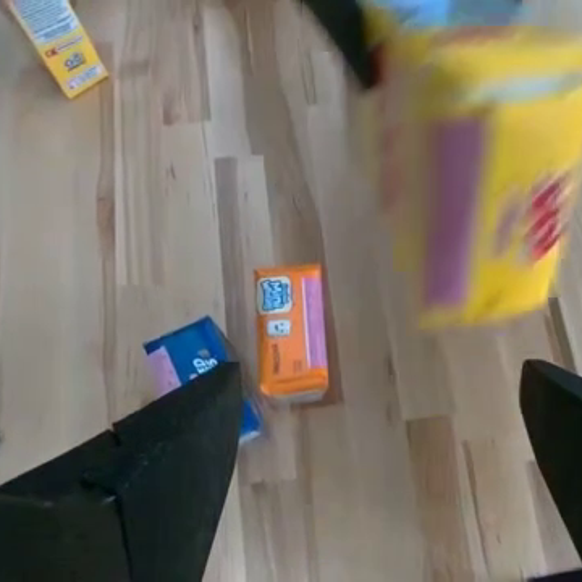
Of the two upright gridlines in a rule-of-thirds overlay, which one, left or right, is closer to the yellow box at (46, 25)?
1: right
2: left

2: left

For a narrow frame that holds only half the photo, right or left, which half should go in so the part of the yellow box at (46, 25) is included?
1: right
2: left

2: left

